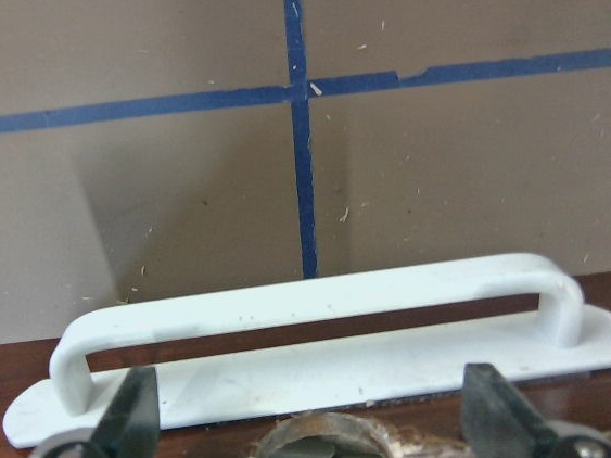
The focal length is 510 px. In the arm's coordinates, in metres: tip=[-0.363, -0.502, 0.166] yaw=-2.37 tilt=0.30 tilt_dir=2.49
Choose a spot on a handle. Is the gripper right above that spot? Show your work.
Handle: pixel (508, 275)
Going straight down, the gripper lands at: (302, 324)
Error right in the picture ≈ 0.074 m
Error up in the picture ≈ 0.013 m
Picture right, in the arm's axes = (cos(yaw), sin(yaw)) = (cos(-2.37), sin(-2.37)) = (-0.717, -0.697)
Picture up, in the arm's axes = (-sin(yaw), cos(yaw)) = (0.697, -0.717)
Move = error right × picture right + error up × picture up = 0.074 × (-0.717, -0.697) + 0.013 × (0.697, -0.717) = (-0.044, -0.061) m
Target = tip + move = (-0.363, -0.502) + (-0.044, -0.061) = (-0.407, -0.563) m
Distance to move = √((-0.044)² + (-0.061)²) = 0.075 m
Lined up (within 0.02 m)? 0.075 ≥ 0.02, so no
